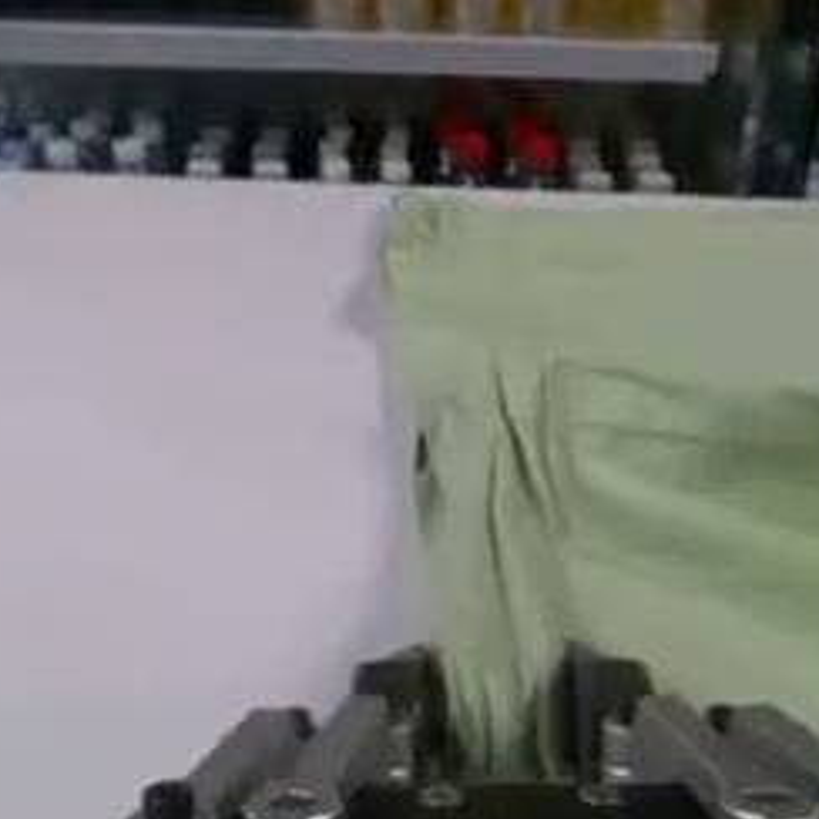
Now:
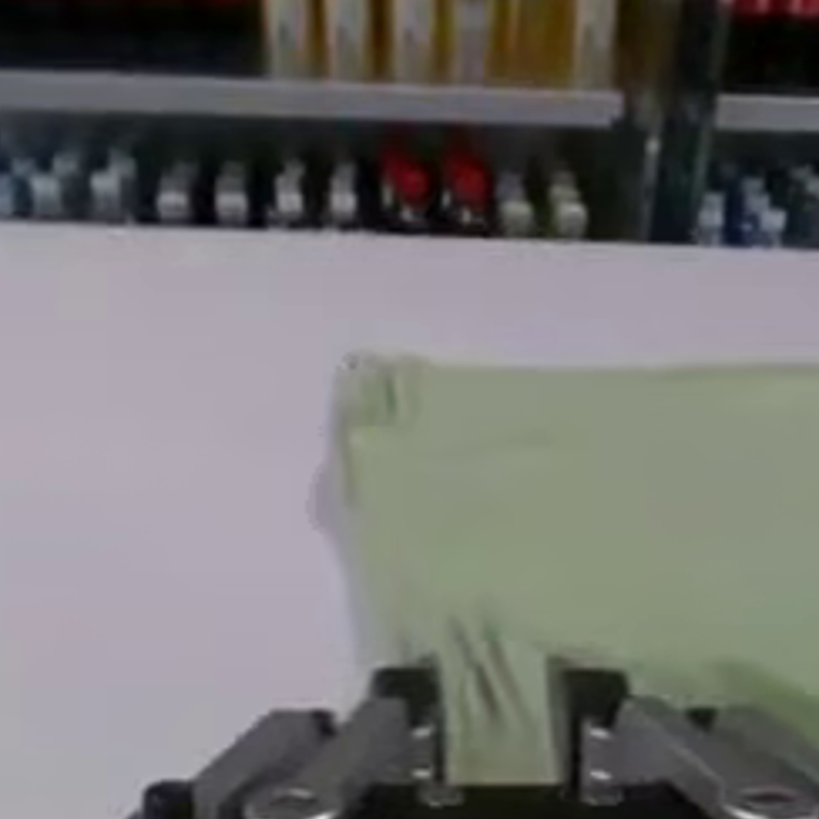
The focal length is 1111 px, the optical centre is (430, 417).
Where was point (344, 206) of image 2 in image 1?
[396, 174]
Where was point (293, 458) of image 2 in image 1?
[348, 505]
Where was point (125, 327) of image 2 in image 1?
[110, 304]
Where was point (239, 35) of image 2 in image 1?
out of view
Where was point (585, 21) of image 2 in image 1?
out of view
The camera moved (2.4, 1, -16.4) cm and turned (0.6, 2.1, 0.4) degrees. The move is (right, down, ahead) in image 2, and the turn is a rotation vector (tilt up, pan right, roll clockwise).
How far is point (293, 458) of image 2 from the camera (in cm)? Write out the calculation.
In image 1: (348, 505)
Lens distortion: small
Without the rotation = (348, 505) rotated by (-0.6, -2.1, -0.4) degrees = (307, 518)
Parallax in y = 518 - 458 = 60 px
Pixels from centre = 518 - 417 = 101 px
Depth = (focal length * move down - pixels from centre * move ahead) / parallax = (1111 * 1 - 101 * (-16.4)) / 60 = (1111 - (-1656.4)) / 60 = 2767.4 / 60 = 46.1 cm
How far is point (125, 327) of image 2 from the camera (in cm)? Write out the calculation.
In image 1: (110, 304)
Lens distortion: small
Without the rotation = (110, 304) rotated by (-0.6, -2.1, -0.4) degrees = (65, 317)
Parallax in x = 65 - 125 = -60 px
Pixels from centre = 65 - 430 = -365 px
Depth = (focal length * move right - pixels from centre * move ahead) / parallax = (1111 * 2.4 - (-365) * (-16.4)) / (-60) = (2666.4 - 5986) / (-60) = -3319.6 / (-60) = 55.3 cm
